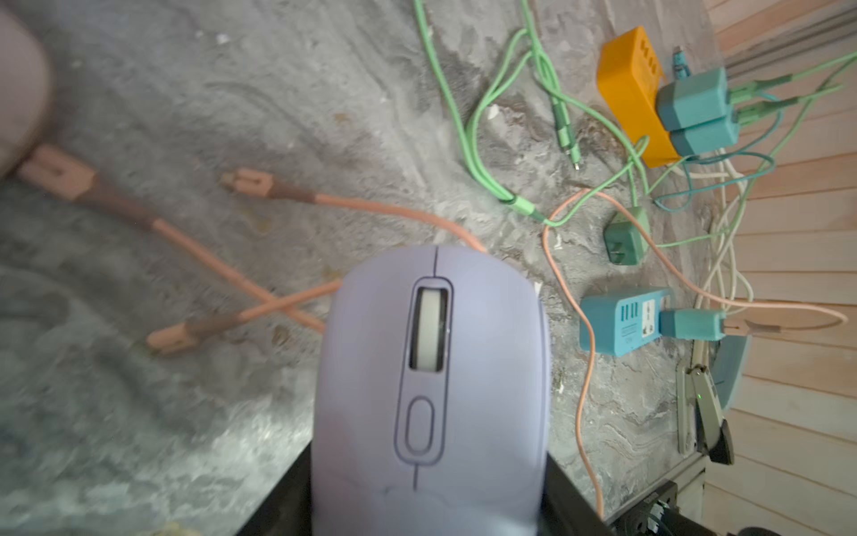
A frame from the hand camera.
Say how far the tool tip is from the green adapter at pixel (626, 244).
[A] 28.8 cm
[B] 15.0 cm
A

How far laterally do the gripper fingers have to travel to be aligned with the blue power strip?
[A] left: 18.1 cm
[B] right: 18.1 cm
B

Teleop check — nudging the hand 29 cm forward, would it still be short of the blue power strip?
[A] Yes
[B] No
B

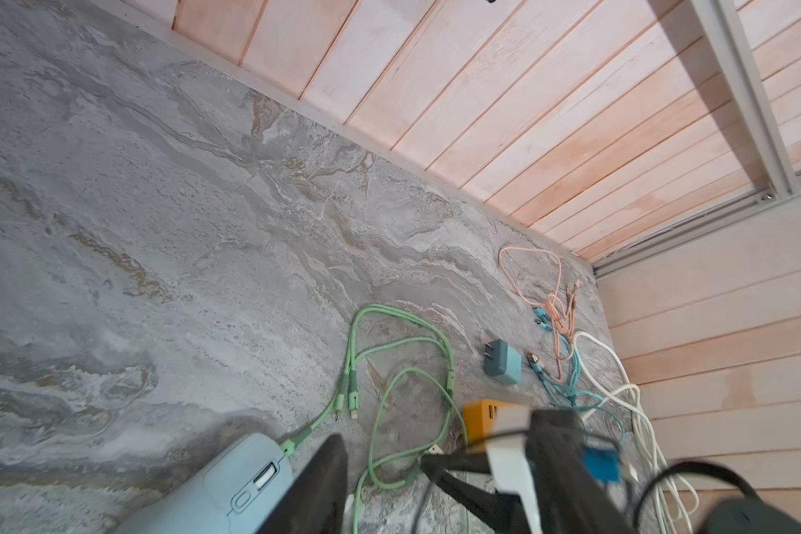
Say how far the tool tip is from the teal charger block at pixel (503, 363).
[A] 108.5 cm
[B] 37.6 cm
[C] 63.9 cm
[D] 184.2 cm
B

